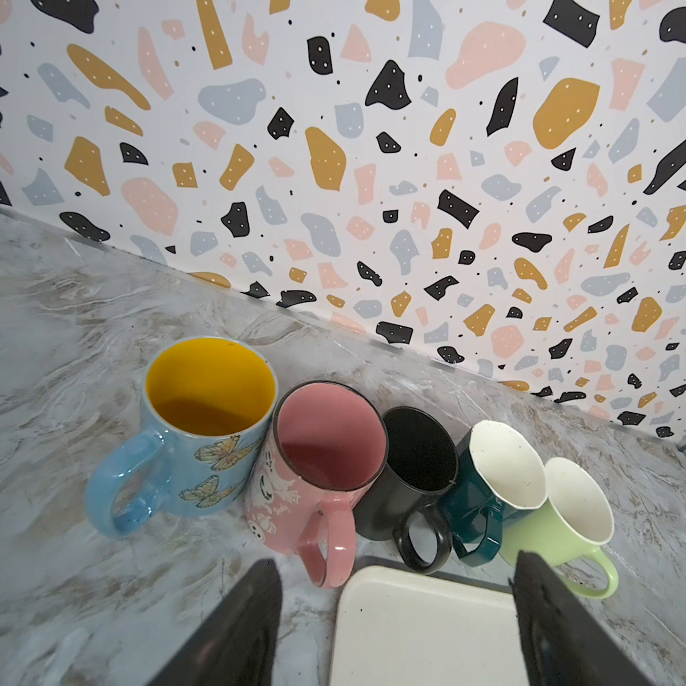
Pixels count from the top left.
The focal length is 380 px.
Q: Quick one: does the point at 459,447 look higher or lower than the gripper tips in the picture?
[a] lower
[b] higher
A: b
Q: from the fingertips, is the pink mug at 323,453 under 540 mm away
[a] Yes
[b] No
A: a
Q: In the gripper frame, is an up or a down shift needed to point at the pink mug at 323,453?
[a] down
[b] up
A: a
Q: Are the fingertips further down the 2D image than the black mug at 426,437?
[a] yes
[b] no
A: a
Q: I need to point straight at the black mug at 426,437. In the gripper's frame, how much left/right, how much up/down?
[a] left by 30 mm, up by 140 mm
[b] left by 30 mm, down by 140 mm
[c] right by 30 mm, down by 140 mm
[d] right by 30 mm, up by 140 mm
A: c
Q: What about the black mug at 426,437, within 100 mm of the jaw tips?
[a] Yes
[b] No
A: b
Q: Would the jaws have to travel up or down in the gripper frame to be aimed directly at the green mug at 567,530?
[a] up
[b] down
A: b
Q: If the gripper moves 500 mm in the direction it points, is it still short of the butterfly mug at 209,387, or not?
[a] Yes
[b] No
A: b
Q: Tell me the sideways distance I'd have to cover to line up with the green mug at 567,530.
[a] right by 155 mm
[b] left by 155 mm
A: a
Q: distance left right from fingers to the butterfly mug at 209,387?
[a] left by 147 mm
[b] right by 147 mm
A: a
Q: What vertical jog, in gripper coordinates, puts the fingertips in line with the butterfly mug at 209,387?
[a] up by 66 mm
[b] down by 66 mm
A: b
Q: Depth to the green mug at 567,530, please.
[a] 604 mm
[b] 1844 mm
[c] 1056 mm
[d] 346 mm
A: d
